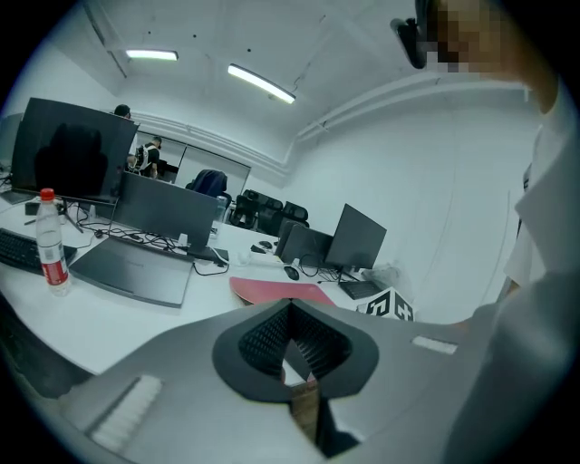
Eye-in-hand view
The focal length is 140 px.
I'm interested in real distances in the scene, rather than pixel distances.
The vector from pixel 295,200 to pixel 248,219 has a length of 3.5 feet.
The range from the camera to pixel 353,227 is 2.6 feet.
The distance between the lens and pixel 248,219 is 9.1 feet.
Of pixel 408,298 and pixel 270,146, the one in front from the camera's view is pixel 408,298.
